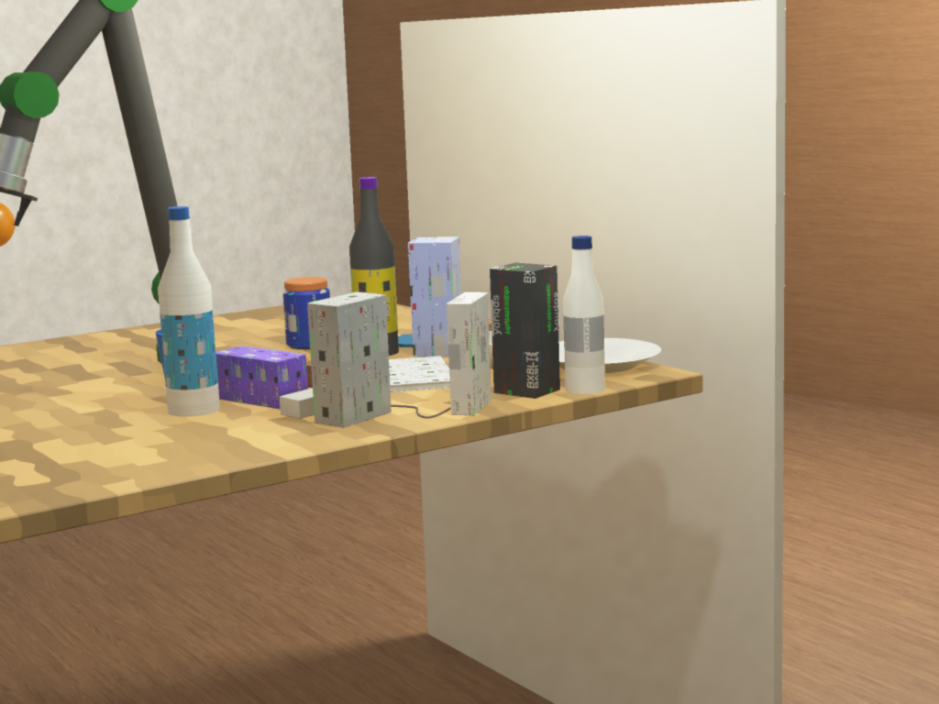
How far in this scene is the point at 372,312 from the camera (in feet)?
6.910

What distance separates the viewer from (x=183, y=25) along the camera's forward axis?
620.0cm

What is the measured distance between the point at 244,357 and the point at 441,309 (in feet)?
1.346

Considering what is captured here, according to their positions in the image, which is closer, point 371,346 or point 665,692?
point 371,346

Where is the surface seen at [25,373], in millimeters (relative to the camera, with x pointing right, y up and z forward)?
(-749, -36, 2525)

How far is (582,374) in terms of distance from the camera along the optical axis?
2.221 metres

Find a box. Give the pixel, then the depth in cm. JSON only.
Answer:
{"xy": [349, 358], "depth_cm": 207.8}

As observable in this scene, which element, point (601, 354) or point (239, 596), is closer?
point (601, 354)

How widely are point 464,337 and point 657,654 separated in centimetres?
94.6

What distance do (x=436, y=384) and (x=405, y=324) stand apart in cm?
54.7

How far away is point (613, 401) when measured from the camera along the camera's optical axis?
223.3 cm

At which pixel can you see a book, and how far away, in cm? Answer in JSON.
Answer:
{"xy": [418, 374], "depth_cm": 235.0}

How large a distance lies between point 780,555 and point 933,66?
3003 millimetres

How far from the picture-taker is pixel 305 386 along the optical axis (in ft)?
7.358

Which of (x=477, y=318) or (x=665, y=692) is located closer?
(x=477, y=318)

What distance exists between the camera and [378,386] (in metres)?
2.131

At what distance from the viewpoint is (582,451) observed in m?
2.860

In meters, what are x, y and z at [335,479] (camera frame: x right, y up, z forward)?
(-0.422, -0.402, 4.709)

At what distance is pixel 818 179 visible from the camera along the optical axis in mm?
5348
